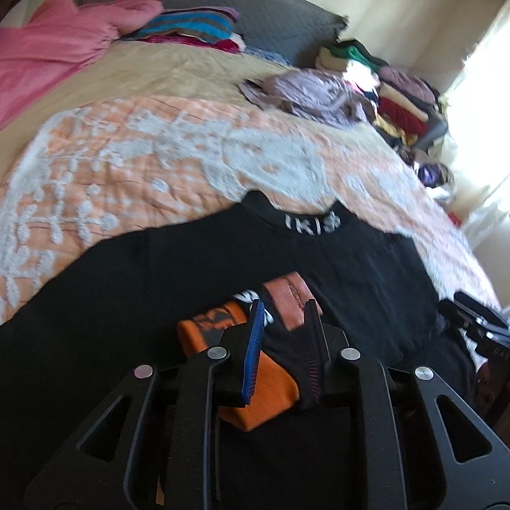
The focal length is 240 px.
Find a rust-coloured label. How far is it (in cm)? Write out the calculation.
Position in the image: (290, 298)
Edge pixels: (281, 277), (303, 320)
Size in the image = √((303 - 281)² + (320 - 277)²) = 48 px
Physical size ≈ 4.3 cm
Distance from the camera = focal length × physical size / size in the image = 240 × 4.3 / 48 = 21.5 cm
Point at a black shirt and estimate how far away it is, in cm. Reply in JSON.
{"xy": [214, 275], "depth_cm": 18.8}
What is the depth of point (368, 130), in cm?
84.6
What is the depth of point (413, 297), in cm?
28.8
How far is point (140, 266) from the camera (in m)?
0.16
